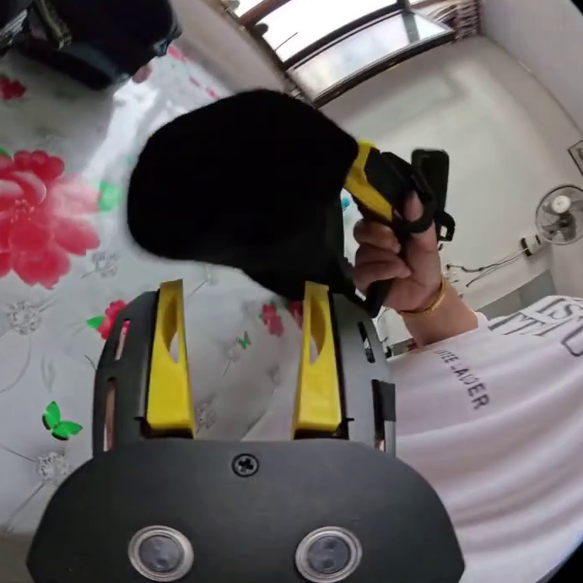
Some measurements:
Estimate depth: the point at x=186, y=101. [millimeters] 569 mm.
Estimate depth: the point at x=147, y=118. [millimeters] 364 mm.
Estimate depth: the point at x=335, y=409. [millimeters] 69 mm.
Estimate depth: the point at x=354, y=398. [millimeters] 73 mm.
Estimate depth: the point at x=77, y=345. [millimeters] 152 mm.
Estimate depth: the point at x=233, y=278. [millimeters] 415 mm.
